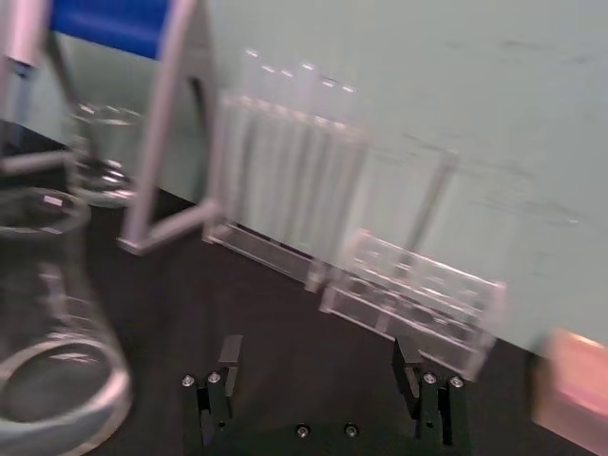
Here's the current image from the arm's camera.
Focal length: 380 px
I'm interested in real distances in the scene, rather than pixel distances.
The vector from point (544, 35) to point (104, 321) has a length of 0.454 m.
In camera coordinates, point (120, 193) has a depth of 0.512 m.
Point (143, 170) appears at a camera distance of 0.398 m.
The estimated distance from point (120, 193) to point (175, 13) is 0.252 m.
From the lens, point (180, 90) is about 0.392 m away.
The range from the camera to point (544, 35) is 0.316 m.
In camera coordinates, point (175, 13) has a depth of 0.365 m.
